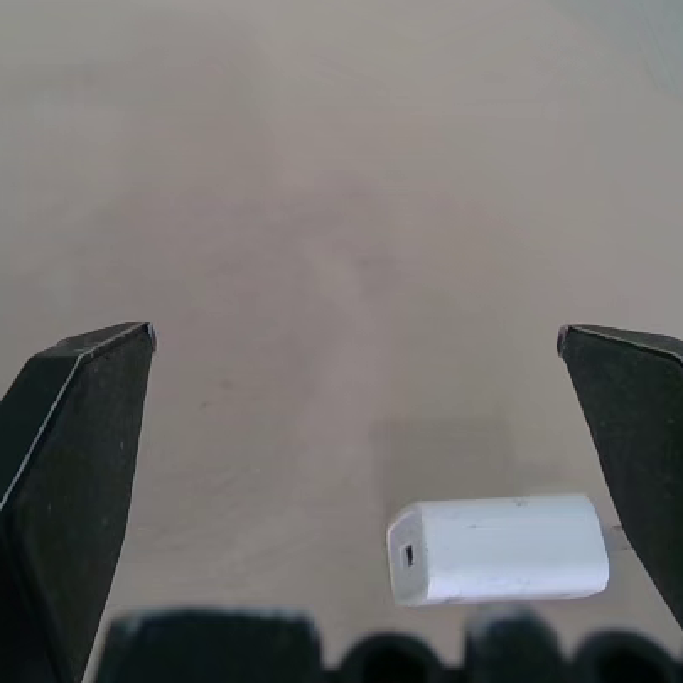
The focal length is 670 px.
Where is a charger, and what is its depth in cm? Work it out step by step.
Location: (501, 547)
Endpoints: (495, 498), (500, 600)
Apparent span = sqrt((500 - 495)^2 + (600 - 498)^2) = 102 px
Real span: about 2.2 cm
Depth = focal length * real span / apparent span = 670 * 2.2 / 102 = 14.5 cm
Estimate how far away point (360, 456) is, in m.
0.19
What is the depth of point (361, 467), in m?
0.19
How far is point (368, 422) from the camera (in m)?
0.20
